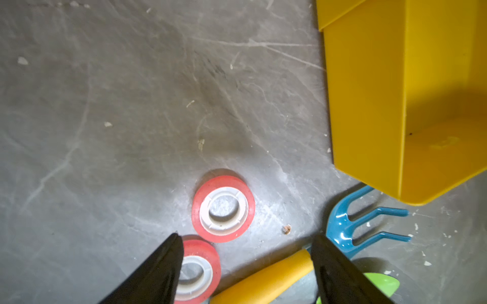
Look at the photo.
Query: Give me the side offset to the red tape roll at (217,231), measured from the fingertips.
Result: My estimate is 0.023 metres to the left.
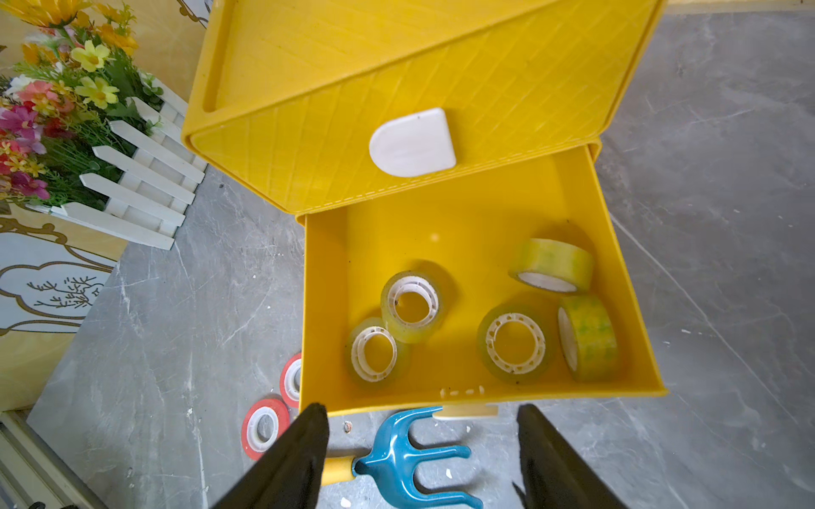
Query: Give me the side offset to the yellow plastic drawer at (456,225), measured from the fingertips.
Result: My estimate is 0.031 metres to the right.
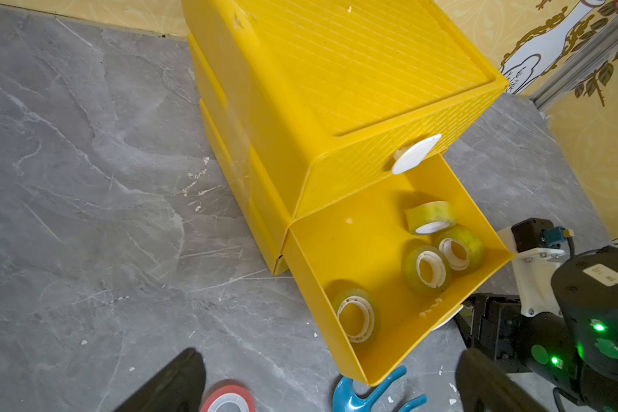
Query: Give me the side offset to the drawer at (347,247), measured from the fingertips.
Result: My estimate is 0.022 metres to the right.
